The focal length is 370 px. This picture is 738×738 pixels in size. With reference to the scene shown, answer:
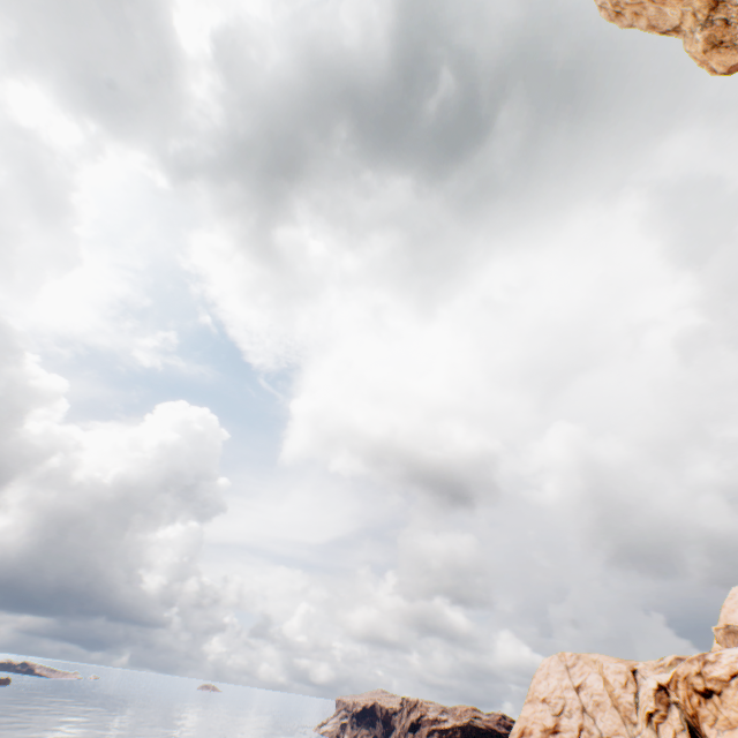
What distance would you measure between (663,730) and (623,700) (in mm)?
18492

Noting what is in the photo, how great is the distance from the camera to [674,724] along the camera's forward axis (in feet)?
161

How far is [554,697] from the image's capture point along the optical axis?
73.9m

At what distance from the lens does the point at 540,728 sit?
71062 mm

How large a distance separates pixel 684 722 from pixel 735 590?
32.1 metres

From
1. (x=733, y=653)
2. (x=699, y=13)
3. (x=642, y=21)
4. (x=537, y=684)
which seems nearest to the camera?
(x=699, y=13)

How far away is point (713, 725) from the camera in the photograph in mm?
43281

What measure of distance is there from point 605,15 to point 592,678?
9976cm

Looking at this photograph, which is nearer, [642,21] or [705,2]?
[705,2]

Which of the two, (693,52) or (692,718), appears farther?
(692,718)

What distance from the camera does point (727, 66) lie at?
14.6 meters

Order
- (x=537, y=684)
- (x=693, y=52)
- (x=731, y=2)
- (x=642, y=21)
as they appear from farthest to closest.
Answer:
(x=537, y=684), (x=642, y=21), (x=693, y=52), (x=731, y=2)

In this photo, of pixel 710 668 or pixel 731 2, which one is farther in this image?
pixel 710 668

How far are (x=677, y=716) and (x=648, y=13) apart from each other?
76.5m

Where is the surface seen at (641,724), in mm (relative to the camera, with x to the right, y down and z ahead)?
(38939, 50794, 52688)

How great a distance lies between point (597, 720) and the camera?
6606 cm

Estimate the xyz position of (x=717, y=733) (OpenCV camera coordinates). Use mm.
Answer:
(39999, 41850, 42312)

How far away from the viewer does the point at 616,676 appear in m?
66.9

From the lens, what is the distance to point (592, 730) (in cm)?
6594

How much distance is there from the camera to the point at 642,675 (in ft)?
210

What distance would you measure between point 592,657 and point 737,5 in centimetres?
10038

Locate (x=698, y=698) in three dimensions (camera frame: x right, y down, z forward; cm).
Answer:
(4093, 4093, 4588)

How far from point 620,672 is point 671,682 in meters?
22.9
